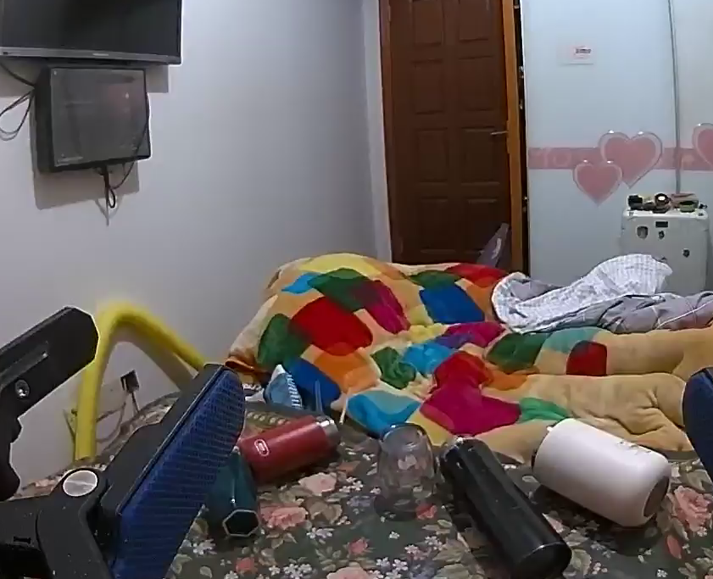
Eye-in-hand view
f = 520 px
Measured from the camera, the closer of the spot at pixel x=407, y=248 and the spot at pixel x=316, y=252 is the spot at pixel x=316, y=252.
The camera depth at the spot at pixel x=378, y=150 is 3.19 m.
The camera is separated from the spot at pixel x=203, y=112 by 1.87 m.
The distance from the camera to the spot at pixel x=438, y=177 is 3.06 m.
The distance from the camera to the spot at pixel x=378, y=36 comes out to 2.98 m.
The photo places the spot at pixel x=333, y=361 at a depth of 1.02 m.
